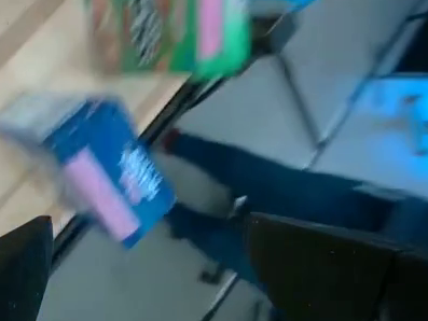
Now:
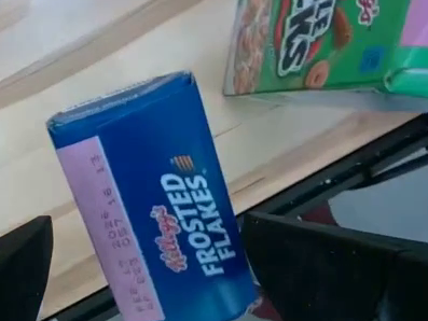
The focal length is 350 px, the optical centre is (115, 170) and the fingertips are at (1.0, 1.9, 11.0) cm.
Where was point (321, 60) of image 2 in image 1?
[162, 56]
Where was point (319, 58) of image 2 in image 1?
[161, 54]
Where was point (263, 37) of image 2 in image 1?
[114, 36]
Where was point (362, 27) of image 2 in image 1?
[180, 39]
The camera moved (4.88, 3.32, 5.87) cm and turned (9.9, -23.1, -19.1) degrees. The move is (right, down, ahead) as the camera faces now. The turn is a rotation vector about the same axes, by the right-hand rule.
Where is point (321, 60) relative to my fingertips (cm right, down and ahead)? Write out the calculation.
Same point in image 1: (162, 56)
Lens distortion: small
Without the rotation = (162, 56) rotated by (-9.9, 23.1, 19.1) degrees = (347, 156)
Shift in y = 156 - 60 = 96 px
Pixels from centre = 156 - 170 = -14 px
Depth = (focal length × move down - pixels from centre × move ahead) / shift = (350 × 3.32 - (-14) × 5.87) / 96 = (1162 - (-82.18)) / 96 = 1244.18 / 96 = 13.0 cm
Right of the camera = (x - centre x) × depth / focal length = (321 - 115) × 13.0 / 350 = 7.7 cm
Down from the camera = (y - centre y) × depth / focal length = (60 - 170) × 13.0 / 350 = -4.1 cm
From the fingertips = (right, down, depth) - fingertips = (7.7, -4.1, 13.0) - (1.0, 1.9, 11.0) = (6.7, -6.0, 2.0) cm
Between the fingers? no
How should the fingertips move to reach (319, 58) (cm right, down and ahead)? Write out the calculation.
Same point in image 1: (161, 54)
Lens distortion: small
Without the rotation = (161, 54) rotated by (-9.9, 23.1, 19.1) degrees = (346, 153)
Shift in y = 153 - 58 = 95 px
Pixels from centre = 153 - 170 = -17 px
Depth = (focal length × move down - pixels from centre × move ahead) / shift = (350 × 3.32 - (-17) × 5.87) / 95 = (1162 - (-99.79)) / 95 = 1261.79 / 95 = 13.3 cm
Right of the camera ≈ 7.9 cm
Down from the camera ≈ -4.3 cm
From the fingertips = (right, down, depth) - fingertips = (7.9, -4.3, 13.3) - (1.0, 1.9, 11.0) = (6.9, -6.2, 2.3) cm
Between the fingers? no
